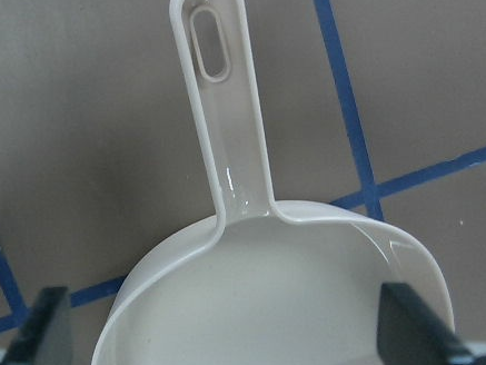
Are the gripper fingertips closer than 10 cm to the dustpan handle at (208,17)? No
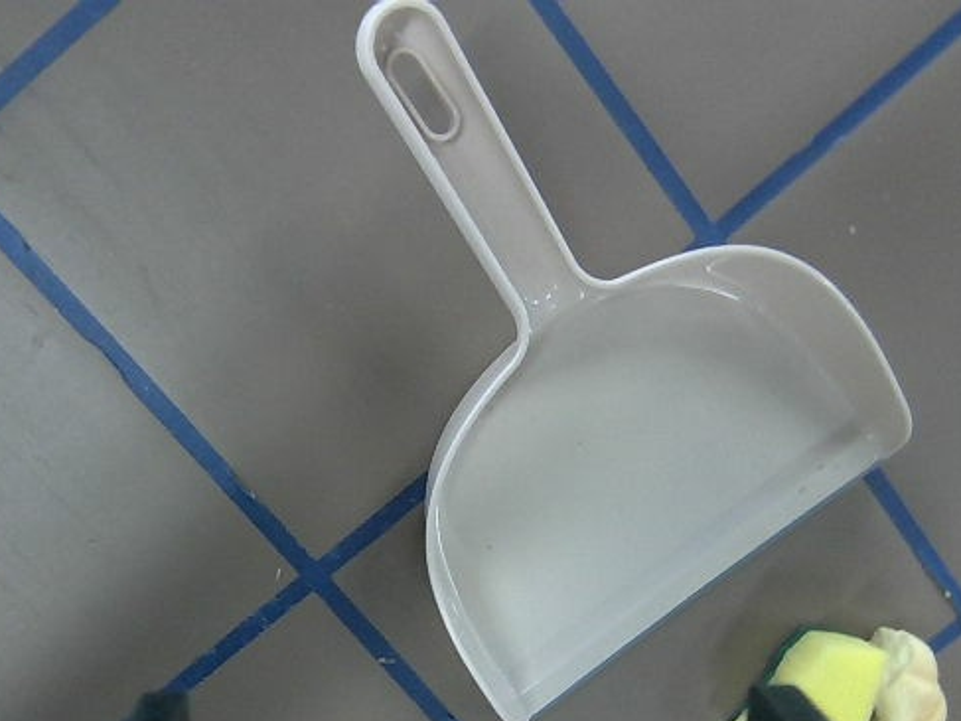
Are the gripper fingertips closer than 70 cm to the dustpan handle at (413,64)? Yes
